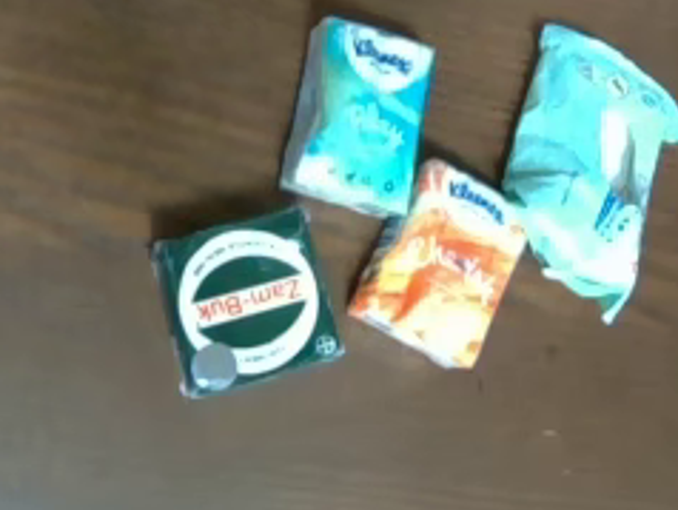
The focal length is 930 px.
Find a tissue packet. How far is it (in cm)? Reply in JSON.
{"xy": [596, 123], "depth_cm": 39.9}
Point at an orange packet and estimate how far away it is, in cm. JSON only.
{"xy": [445, 260], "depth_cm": 37.6}
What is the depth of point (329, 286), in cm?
39.4
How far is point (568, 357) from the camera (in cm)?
41.4
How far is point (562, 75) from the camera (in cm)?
41.3
